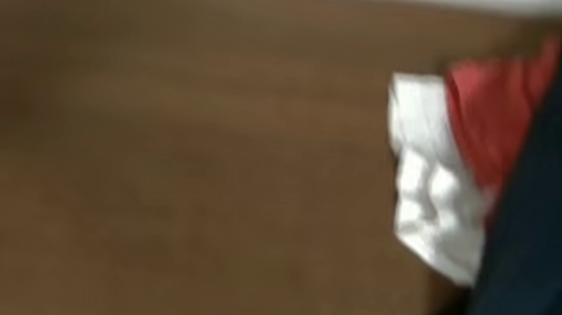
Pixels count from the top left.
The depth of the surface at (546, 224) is thirty-eight centimetres.
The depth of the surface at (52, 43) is fifty centimetres.
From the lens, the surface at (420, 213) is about forty-four centimetres away.
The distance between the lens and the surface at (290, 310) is forty-two centimetres.
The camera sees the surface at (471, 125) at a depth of forty-seven centimetres.
